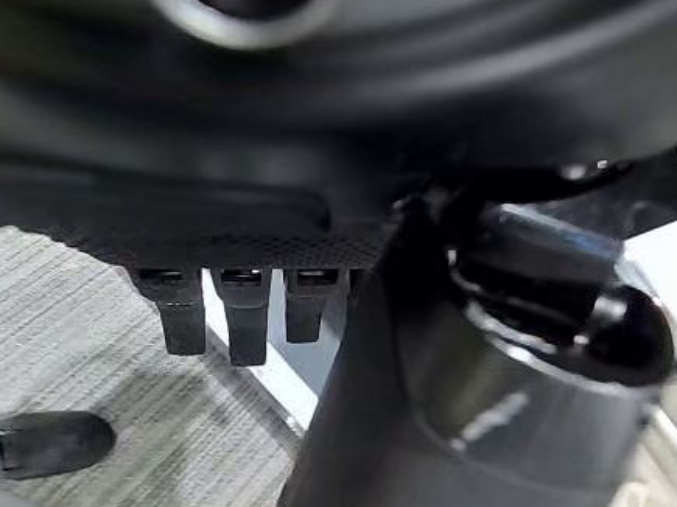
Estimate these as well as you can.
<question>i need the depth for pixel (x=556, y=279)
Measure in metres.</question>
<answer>The camera is 0.064 metres from pixel (x=556, y=279).</answer>
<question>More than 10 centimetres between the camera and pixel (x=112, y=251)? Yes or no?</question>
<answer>no</answer>
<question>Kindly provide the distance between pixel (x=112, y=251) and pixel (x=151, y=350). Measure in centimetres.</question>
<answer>Around 50.4 centimetres, point to point.</answer>
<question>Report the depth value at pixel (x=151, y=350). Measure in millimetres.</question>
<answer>The depth is 540 millimetres.</answer>
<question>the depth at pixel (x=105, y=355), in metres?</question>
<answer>I'd estimate 0.519 metres.</answer>
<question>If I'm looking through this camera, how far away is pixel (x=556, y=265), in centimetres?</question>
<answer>I'd say 6.4 centimetres.</answer>
